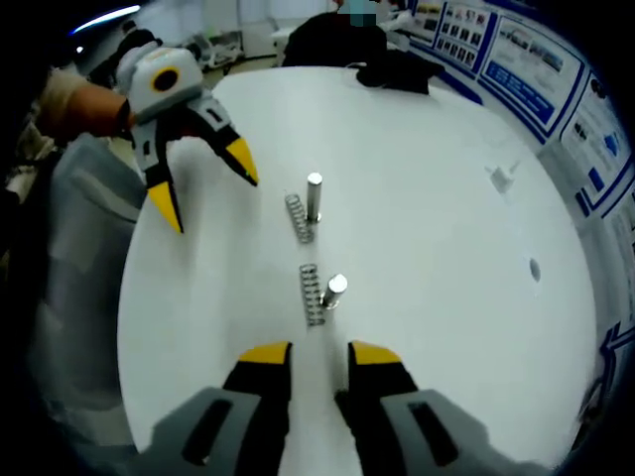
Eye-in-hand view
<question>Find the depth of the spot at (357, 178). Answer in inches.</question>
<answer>Maybe 9.6 in.</answer>
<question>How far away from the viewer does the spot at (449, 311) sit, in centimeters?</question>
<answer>The spot at (449, 311) sits about 17.5 cm away.</answer>
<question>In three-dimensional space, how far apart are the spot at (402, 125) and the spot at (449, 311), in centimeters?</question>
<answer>Approximately 32.3 cm.</answer>
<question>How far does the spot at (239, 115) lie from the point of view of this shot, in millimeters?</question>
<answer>The depth is 304 mm.</answer>
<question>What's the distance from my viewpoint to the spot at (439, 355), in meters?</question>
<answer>0.155 m.</answer>
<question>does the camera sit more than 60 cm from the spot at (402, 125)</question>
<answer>no</answer>
